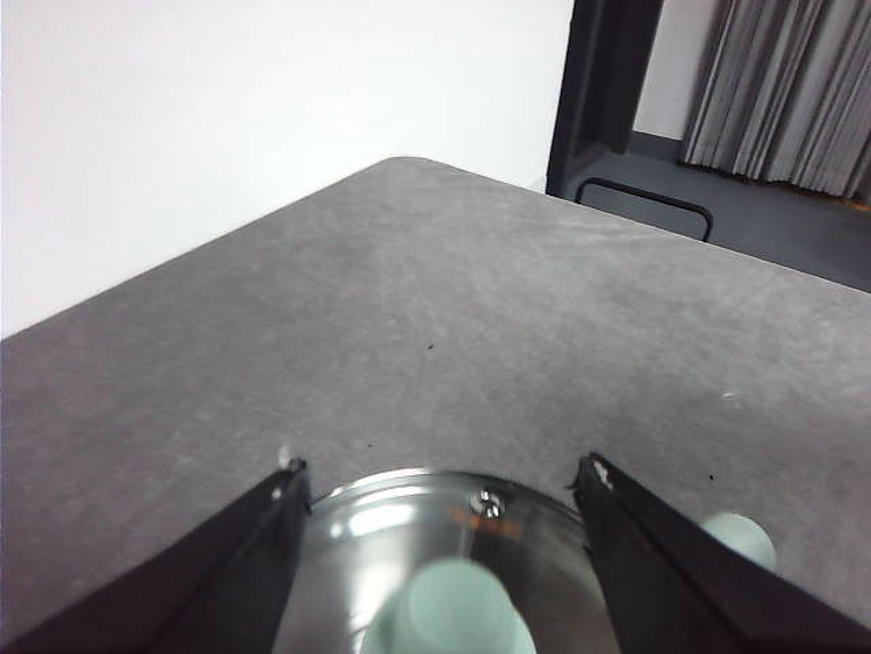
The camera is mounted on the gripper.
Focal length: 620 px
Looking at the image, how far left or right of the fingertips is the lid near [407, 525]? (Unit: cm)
For the lid near [407, 525]: 1.6 cm to the left.
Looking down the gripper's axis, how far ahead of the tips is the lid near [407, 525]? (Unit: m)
I'd say 0.097 m.
